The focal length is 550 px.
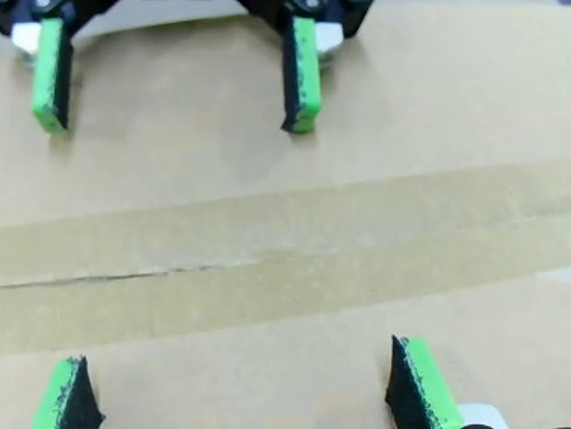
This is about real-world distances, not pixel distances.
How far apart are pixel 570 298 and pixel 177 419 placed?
0.426 feet

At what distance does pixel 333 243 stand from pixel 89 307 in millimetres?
80

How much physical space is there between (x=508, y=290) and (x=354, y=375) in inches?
2.32

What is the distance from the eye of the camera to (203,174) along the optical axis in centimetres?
19.4

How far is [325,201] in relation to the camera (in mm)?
187

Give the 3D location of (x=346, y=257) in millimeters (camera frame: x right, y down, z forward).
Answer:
(20, 13, 174)

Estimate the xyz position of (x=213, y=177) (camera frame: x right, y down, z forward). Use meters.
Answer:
(-0.025, -0.013, 0.194)

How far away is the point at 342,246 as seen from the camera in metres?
0.177

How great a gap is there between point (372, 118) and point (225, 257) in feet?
0.269

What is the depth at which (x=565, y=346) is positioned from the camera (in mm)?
156

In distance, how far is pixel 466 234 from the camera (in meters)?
0.180

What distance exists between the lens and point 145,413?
0.141 m

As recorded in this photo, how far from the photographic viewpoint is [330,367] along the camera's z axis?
0.152m

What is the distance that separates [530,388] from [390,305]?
2.00 inches

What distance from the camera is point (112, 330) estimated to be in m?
0.158

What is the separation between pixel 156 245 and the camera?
176 millimetres

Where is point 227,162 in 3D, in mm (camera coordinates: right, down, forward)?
(-21, -19, 197)

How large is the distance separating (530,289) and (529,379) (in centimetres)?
3.1
